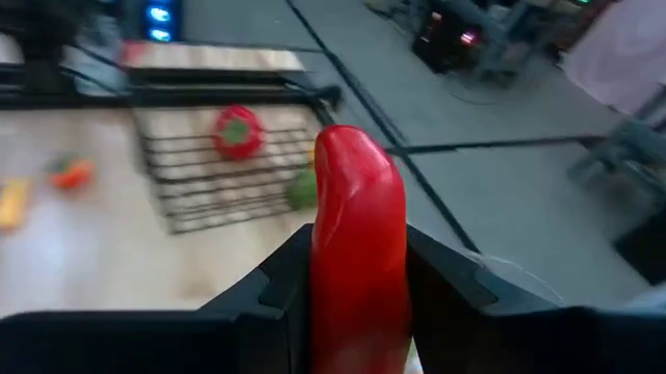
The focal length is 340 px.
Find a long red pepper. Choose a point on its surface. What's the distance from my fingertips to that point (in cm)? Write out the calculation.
Where the fingertips would meet: pixel (364, 241), depth ≈ 10.9 cm
Long red pepper: pixel (358, 239), depth ≈ 7.5 cm
Forward = object depth − fingertip depth = 7.5 − 10.9 = -3.4 cm
Right of the fingertips ≈ -0.5 cm
Down from the fingertips ≈ -0.6 cm
Distance = √(forward² + right² + down²) = √((-3.4)² + (-0.5)² + (-0.6)²) = 3.5 cm
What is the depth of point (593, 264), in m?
1.962
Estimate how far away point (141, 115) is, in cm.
46.6
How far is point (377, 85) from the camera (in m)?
2.580
